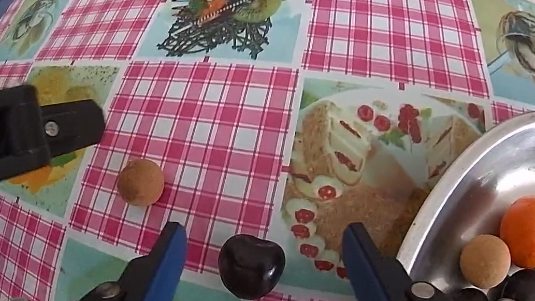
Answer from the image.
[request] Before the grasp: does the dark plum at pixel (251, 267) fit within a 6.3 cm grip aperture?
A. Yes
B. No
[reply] A.
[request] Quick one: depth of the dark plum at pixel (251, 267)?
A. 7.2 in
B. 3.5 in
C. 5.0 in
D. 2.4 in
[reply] C.
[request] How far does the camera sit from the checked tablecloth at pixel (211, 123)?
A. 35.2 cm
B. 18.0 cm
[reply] B.
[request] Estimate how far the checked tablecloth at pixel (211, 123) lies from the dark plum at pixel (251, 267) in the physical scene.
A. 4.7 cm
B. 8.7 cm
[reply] B.
